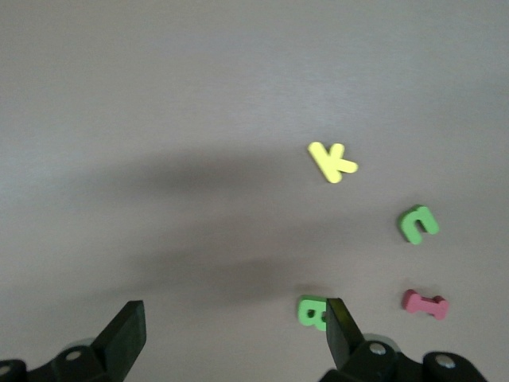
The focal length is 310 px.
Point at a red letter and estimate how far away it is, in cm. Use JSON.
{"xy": [425, 305], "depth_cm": 23.8}
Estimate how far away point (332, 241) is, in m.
0.24
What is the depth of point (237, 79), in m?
0.22
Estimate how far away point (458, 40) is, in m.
0.21
